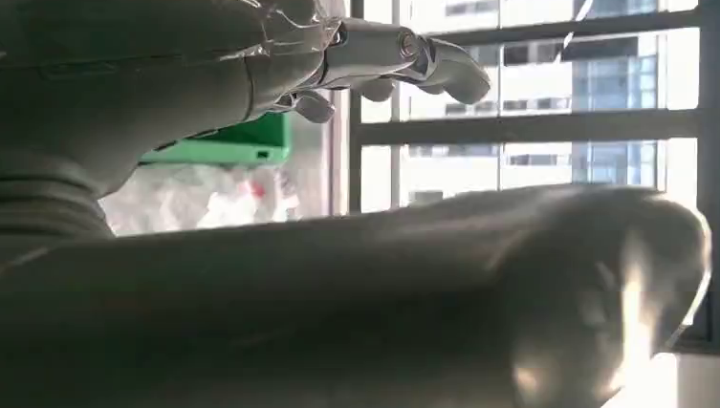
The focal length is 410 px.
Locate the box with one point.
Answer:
[225, 143]

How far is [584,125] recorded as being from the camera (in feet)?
8.11

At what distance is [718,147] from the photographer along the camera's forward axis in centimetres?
216.8

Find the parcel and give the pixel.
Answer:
(207, 194)

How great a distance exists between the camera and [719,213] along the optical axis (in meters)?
2.18

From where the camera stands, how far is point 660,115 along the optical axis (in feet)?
7.56
